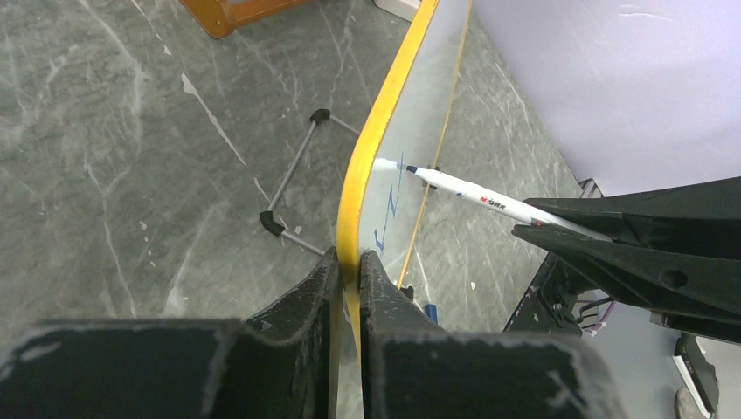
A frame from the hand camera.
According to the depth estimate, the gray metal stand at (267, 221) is 338 mm from the camera.
